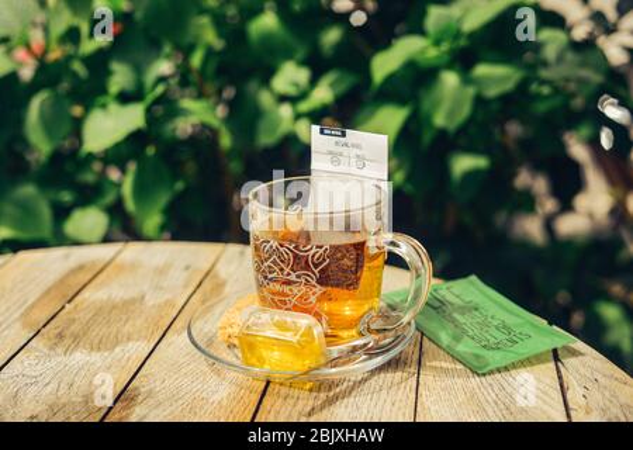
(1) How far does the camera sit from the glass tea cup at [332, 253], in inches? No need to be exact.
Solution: 27 inches
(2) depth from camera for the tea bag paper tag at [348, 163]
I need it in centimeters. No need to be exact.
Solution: 71 centimeters
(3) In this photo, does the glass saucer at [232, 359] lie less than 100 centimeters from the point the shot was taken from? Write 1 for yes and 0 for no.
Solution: 1
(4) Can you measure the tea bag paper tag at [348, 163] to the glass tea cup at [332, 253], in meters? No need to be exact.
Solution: 0.06 meters
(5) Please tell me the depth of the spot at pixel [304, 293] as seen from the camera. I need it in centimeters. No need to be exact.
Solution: 69 centimeters
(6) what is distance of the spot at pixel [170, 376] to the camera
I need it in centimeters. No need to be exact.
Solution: 68 centimeters
